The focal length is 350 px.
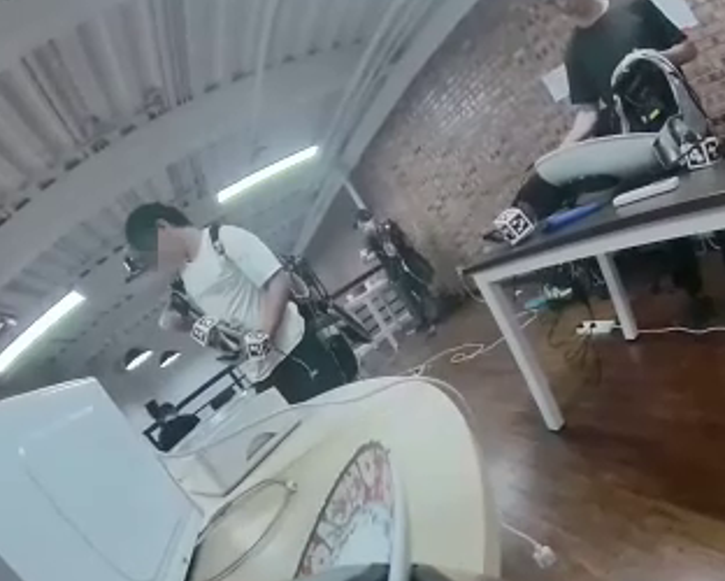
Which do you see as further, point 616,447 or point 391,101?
point 391,101

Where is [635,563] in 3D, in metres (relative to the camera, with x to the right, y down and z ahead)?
(0.647, 0.595, 0.506)

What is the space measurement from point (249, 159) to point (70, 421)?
173.22 inches

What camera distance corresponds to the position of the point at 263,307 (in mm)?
1328

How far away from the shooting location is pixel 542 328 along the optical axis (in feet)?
6.783

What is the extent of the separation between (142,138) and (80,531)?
3119mm

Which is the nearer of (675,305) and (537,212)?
(537,212)

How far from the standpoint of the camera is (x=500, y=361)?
6.590 ft

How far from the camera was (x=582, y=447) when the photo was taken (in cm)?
97.8

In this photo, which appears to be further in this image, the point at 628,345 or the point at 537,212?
the point at 628,345

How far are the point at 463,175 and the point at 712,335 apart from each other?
2.690 meters

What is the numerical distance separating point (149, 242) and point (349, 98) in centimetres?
287.9

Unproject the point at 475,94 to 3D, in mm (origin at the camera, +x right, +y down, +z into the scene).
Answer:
(874, -1666, 2837)

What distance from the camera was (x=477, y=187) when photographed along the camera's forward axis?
3.313m

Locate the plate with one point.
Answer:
[347, 512]

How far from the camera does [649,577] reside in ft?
1.487

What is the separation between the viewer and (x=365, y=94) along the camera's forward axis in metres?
3.648

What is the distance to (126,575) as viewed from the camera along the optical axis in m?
0.206
